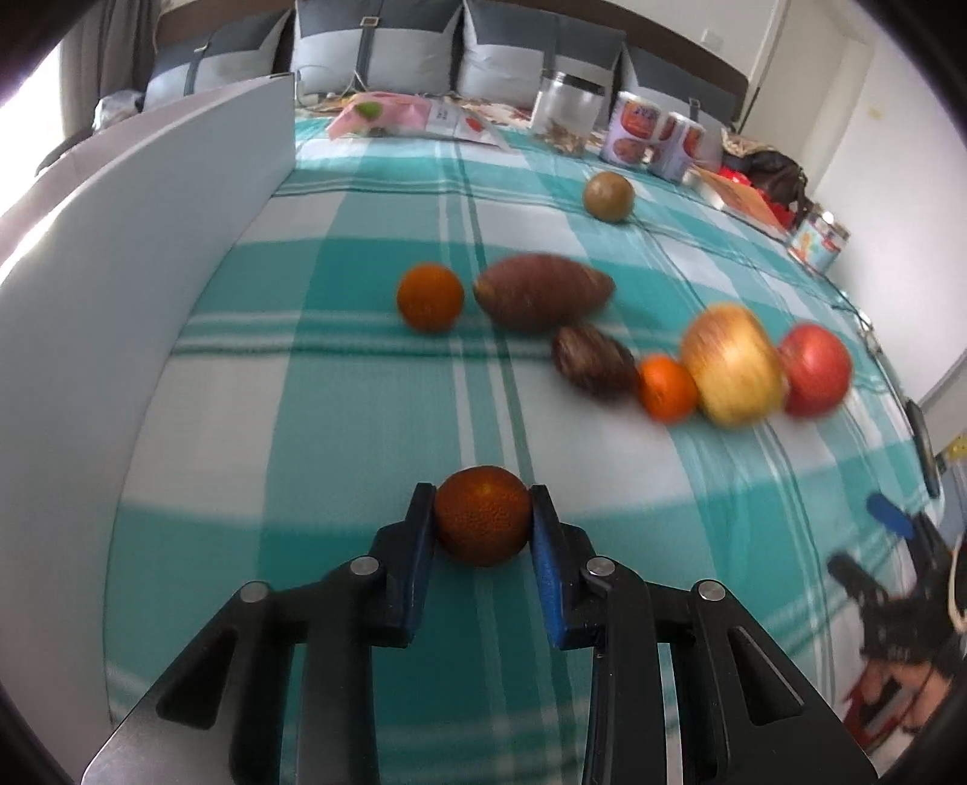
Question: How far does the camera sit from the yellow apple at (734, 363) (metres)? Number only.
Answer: 0.145

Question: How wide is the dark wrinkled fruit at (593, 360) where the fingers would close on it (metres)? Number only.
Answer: 0.046

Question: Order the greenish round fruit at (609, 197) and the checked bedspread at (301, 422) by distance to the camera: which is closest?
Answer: checked bedspread

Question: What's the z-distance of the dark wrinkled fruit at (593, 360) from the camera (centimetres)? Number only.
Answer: 15.3

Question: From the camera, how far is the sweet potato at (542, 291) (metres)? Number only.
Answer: 0.164

